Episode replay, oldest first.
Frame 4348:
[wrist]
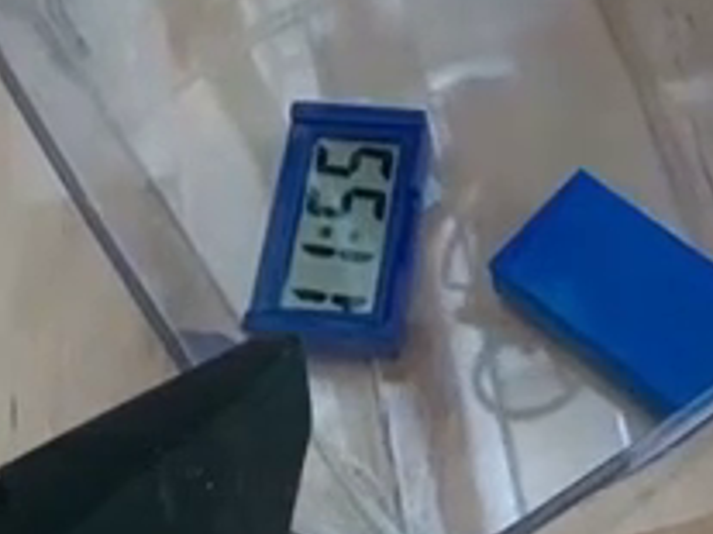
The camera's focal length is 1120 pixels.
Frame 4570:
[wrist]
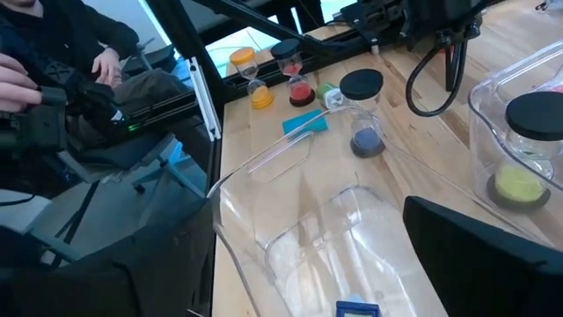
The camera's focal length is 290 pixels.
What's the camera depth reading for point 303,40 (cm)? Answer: 50.5 centimeters
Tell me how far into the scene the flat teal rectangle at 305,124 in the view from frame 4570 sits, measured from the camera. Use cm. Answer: 43.2 centimeters
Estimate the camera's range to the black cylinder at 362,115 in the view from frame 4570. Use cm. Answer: 31.4 centimeters
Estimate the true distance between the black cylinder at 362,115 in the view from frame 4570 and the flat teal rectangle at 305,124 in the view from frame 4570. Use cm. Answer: 13.0 centimeters
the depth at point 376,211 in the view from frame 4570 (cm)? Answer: 30.5 centimeters
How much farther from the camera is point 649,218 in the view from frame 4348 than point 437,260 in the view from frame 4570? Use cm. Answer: 17.3 centimeters
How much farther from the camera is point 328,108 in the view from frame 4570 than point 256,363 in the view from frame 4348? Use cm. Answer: 34.6 centimeters
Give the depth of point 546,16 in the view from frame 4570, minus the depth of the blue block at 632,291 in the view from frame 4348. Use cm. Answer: 18.2 centimeters
